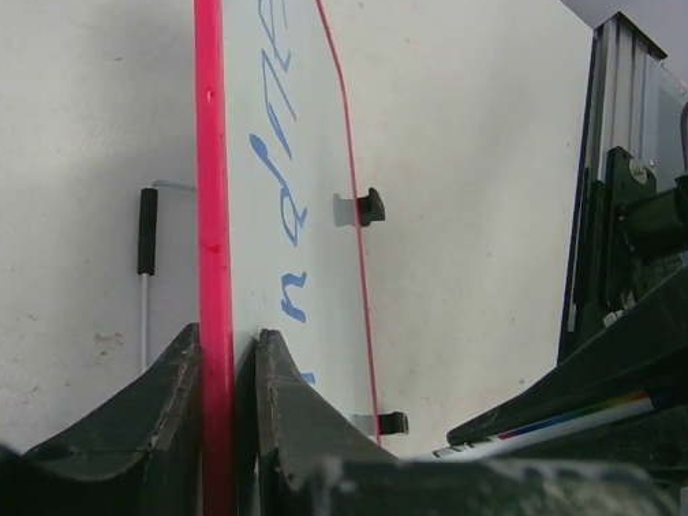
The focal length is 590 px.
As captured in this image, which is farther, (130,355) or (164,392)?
(130,355)

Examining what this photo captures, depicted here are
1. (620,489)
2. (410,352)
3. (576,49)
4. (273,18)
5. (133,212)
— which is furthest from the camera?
(576,49)

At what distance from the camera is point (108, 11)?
1.226ft

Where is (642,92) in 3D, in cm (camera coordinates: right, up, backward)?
(35.2, 19.8, -76.9)

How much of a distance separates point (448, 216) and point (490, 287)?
0.07m

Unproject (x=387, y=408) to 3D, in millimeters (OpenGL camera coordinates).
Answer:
(28, -104, -413)

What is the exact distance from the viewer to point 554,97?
65.6cm

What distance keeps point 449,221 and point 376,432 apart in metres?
0.20

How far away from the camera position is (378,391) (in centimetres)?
41.4

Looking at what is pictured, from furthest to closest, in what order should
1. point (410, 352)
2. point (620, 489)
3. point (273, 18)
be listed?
point (410, 352) > point (273, 18) > point (620, 489)

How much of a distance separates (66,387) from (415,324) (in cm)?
25.5

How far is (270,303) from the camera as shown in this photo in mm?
164

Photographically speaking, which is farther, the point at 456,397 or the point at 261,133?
the point at 456,397

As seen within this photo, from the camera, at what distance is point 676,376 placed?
0.756 ft

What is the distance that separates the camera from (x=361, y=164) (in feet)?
1.53

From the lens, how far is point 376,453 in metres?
0.08

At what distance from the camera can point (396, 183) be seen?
484mm

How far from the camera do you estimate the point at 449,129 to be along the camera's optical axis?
541mm

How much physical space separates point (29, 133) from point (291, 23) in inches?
6.76

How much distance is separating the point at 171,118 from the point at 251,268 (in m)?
0.26

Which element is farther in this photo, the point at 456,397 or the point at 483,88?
the point at 483,88

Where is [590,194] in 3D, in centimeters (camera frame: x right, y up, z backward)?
(24.1, 6.2, -63.0)

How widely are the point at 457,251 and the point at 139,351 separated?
27.9 cm
